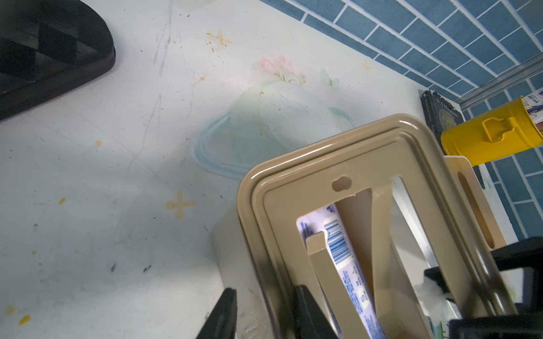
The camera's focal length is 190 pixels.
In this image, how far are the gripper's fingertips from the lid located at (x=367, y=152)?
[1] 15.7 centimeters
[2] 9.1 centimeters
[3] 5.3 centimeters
2
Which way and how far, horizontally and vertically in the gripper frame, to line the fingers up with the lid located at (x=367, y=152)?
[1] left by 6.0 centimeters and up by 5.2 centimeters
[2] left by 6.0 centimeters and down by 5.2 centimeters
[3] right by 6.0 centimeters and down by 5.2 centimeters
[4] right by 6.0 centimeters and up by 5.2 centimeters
4
